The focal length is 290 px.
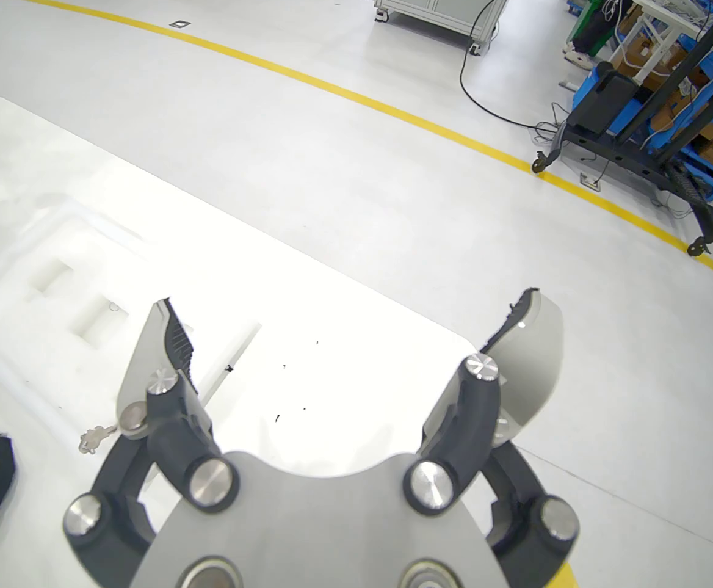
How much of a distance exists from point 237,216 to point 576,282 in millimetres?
1487

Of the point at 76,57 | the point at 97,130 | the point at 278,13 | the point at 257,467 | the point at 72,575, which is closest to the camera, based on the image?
the point at 257,467

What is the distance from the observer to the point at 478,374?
3.35 inches

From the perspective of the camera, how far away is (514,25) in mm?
2768

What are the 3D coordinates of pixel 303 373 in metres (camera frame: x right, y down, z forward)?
(-0.066, 0.094, 0.341)

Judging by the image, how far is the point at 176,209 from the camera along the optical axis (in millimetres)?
398

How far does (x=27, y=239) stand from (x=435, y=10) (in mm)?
2916

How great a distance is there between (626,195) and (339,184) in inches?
68.92

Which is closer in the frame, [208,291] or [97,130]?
[208,291]

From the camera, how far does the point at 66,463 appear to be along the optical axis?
260 mm

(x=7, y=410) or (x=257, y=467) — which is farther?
(x=7, y=410)

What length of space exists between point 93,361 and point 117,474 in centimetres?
29.7

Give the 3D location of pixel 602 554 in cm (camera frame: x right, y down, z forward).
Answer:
(74.1, 78.2, 84.9)

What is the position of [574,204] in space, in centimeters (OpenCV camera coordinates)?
(115.7, -47.6, 157.7)

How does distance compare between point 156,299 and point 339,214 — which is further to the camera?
point 339,214

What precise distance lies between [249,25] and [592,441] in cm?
293.3

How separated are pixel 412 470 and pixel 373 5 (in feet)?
11.21

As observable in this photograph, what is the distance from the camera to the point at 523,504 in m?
0.08

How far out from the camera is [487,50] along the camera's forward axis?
7.643 ft

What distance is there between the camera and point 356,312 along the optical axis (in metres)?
0.39

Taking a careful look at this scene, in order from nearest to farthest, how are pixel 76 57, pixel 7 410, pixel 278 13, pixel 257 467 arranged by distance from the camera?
pixel 257 467 < pixel 7 410 < pixel 76 57 < pixel 278 13

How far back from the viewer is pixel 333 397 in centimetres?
33.7

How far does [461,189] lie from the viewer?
144.4 cm
